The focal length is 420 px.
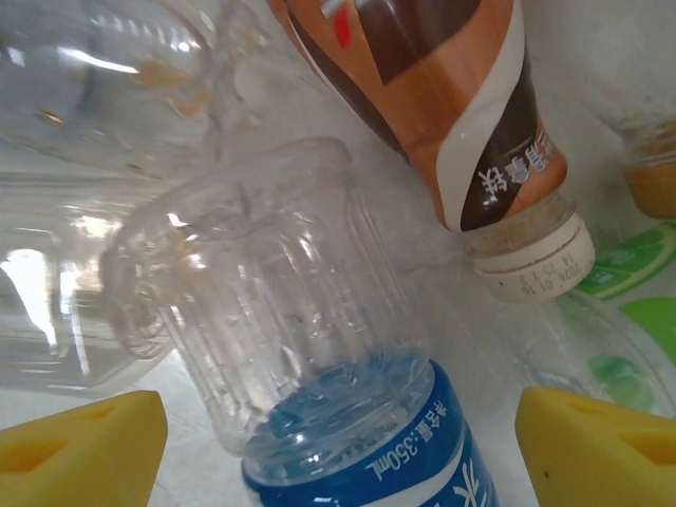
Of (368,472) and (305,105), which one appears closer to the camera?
(368,472)

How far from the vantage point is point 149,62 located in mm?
144

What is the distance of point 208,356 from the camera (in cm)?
15.7

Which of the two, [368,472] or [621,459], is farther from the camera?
[368,472]

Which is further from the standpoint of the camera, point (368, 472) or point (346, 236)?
point (346, 236)

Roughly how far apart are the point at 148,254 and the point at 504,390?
140 millimetres

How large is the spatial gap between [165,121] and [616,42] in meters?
0.152

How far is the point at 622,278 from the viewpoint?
4.29 inches

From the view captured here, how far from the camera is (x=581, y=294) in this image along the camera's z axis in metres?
0.114

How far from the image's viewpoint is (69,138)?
0.150 meters

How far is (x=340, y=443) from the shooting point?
97 millimetres

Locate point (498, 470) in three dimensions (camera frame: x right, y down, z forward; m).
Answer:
(0.062, 0.081, 0.154)

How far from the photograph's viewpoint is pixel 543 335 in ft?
0.478

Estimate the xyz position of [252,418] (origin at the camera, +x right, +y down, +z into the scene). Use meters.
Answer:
(-0.031, 0.063, 0.159)

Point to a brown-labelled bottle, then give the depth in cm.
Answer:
(444, 107), 9.7 cm

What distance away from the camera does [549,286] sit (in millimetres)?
114

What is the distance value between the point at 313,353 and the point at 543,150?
0.100 m

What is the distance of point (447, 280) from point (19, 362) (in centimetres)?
16.9
